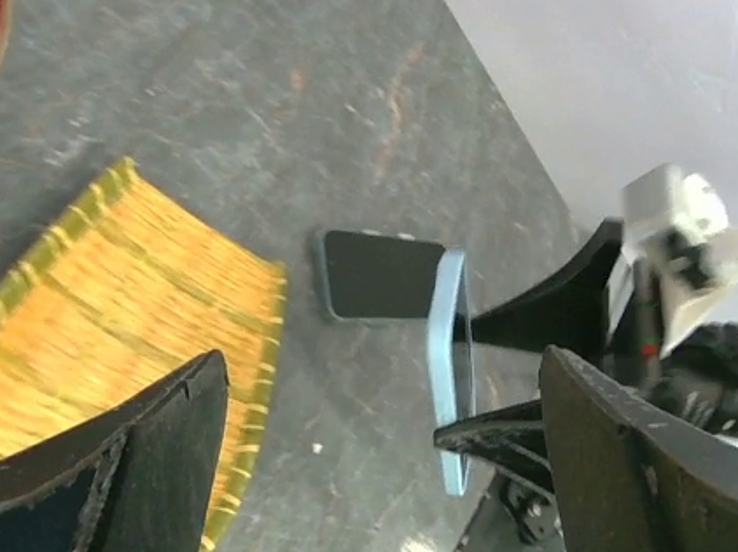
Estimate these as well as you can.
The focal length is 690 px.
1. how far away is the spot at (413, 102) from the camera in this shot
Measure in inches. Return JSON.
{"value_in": 25.8}
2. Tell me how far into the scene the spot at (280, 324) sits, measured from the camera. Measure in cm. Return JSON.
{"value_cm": 44.3}
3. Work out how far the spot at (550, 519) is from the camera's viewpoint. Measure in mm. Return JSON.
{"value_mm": 610}
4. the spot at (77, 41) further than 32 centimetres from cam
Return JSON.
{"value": true}
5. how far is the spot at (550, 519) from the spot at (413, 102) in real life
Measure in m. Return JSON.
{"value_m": 0.406}
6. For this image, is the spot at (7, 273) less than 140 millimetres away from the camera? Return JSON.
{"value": false}
